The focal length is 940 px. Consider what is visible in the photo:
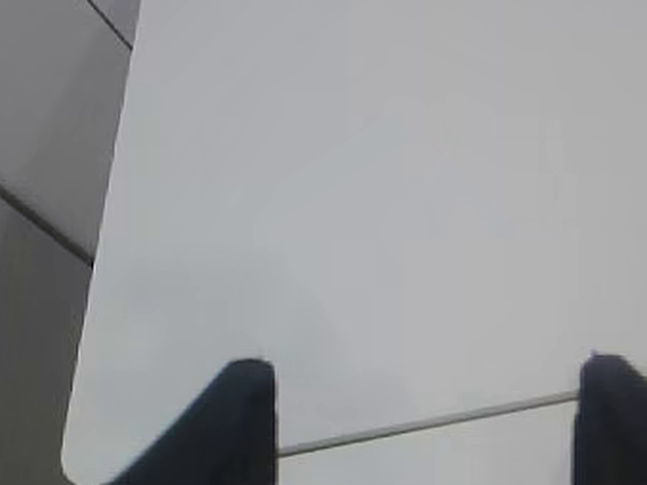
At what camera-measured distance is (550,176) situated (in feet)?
2.06

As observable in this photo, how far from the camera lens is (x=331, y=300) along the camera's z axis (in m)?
0.65

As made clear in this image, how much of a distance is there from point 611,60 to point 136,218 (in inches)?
15.47

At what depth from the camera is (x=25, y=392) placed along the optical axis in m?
1.42

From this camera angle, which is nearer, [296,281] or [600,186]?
[600,186]

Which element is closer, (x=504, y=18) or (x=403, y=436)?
(x=403, y=436)

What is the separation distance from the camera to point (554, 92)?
0.67m

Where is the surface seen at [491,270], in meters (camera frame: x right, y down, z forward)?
(0.110, 0.018, 0.610)

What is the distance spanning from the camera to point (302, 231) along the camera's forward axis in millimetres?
695

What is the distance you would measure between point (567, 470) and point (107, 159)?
3.126 feet

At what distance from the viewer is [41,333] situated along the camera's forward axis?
1.45 metres

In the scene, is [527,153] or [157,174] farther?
[157,174]

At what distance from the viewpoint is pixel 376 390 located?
1.972 feet

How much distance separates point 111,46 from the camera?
115.2cm

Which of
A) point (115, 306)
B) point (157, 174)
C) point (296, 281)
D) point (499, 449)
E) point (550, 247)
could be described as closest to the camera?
point (499, 449)

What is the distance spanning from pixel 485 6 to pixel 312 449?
0.37 meters

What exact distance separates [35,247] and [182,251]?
78.7cm

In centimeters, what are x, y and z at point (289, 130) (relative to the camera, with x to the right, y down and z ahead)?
(-2.8, -9.0, 75.8)

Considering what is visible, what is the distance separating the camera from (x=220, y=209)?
0.74 meters

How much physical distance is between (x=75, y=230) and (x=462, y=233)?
976mm

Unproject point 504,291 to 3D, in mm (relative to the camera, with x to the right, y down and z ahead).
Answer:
(116, 31, 598)

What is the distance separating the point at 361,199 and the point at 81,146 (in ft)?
2.38

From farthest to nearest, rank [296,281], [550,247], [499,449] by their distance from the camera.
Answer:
[296,281] → [550,247] → [499,449]
